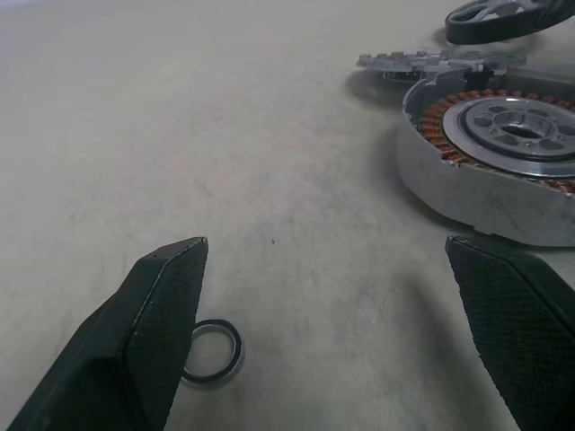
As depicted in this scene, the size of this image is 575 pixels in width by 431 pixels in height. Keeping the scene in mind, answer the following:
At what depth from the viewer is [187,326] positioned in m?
0.081

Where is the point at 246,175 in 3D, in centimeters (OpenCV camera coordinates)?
(-1.6, -1.6, 13.6)

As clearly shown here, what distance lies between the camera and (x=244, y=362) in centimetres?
8.2

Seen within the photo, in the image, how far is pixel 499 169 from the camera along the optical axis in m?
0.103

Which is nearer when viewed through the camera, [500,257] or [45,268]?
[500,257]

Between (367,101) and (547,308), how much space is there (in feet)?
0.424

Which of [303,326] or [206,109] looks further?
[206,109]

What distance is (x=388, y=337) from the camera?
8.6cm

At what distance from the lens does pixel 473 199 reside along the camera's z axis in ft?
0.314

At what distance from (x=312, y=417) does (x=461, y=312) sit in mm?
43

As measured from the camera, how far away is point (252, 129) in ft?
0.518

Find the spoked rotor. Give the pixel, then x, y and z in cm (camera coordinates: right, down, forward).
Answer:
(503, 21), at (10.6, -9.7, 17.4)

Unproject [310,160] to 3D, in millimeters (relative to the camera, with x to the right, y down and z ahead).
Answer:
(9, -22, 140)

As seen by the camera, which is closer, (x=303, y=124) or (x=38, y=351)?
(x=38, y=351)

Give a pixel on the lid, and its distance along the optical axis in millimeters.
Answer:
[431,62], 146 millimeters

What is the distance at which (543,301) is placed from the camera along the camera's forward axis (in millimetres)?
61

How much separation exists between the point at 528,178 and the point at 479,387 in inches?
2.37

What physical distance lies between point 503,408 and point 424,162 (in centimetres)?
6.5

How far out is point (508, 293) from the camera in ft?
0.233

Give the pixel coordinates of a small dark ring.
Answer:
(213, 350)
